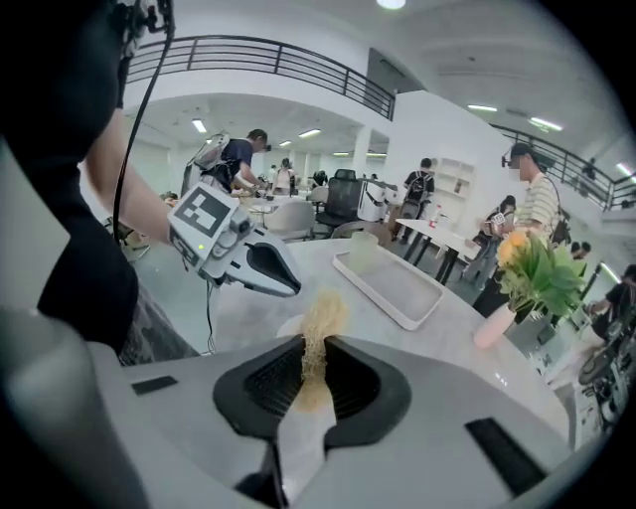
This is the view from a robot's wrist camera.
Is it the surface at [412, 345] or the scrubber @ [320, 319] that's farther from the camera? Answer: The surface at [412, 345]
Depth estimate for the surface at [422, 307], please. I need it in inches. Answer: 13.6 inches
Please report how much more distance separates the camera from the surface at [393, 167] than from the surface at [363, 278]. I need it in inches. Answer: 111.6 inches
